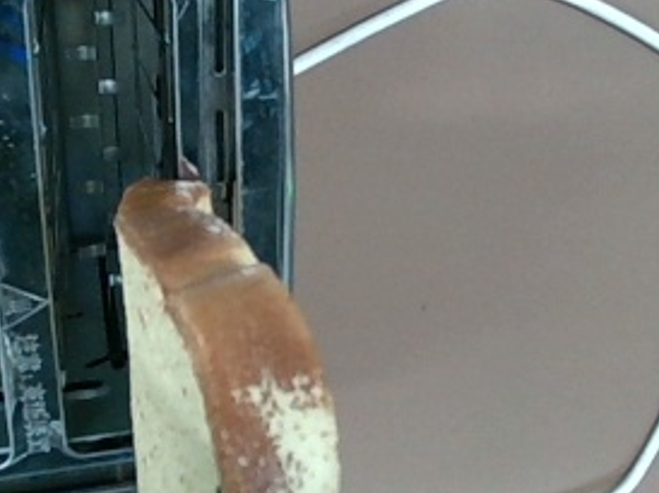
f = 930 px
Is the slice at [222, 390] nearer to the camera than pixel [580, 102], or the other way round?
The slice at [222, 390].
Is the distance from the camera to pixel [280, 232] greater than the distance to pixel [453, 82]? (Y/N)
N.
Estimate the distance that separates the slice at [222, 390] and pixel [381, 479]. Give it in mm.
About 435 millimeters.
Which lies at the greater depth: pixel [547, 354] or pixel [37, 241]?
Pixel [547, 354].
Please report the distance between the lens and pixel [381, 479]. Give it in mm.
About 552 millimeters.
